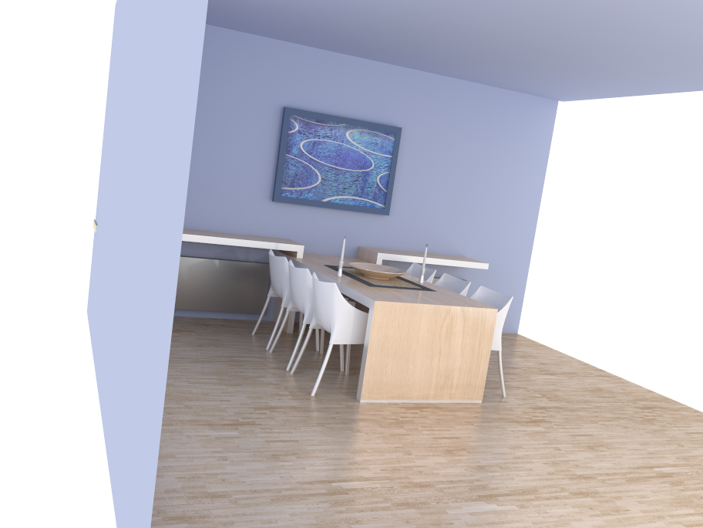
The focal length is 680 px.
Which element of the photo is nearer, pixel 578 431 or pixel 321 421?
pixel 321 421

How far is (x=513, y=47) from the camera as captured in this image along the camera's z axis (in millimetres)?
5414

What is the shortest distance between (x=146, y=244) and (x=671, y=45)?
3911 millimetres

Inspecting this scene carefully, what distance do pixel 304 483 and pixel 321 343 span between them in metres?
2.50

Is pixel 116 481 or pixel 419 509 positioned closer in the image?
pixel 116 481

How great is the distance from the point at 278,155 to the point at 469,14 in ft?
8.28

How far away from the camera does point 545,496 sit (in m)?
3.61

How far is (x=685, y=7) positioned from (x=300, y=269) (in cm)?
303

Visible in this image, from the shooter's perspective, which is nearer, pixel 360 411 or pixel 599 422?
pixel 360 411

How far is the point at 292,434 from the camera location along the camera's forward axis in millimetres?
3962

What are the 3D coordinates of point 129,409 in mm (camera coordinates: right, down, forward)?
(-867, 566, 2644)

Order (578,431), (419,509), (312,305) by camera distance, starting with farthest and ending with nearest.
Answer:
(312,305) → (578,431) → (419,509)

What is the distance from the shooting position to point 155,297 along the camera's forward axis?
223 cm

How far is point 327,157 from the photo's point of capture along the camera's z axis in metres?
6.72

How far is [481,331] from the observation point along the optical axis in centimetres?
500

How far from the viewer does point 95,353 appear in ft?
15.2

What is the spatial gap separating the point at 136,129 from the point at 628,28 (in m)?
3.17

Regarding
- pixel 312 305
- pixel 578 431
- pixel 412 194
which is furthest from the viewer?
pixel 412 194

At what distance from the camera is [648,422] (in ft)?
17.2

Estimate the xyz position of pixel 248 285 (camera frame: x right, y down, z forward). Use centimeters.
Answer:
(-100, 21, 661)

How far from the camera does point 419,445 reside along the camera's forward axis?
4.09 m

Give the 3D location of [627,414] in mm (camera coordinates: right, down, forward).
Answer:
(2153, 1172, 5378)

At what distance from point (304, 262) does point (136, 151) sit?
2.99 m
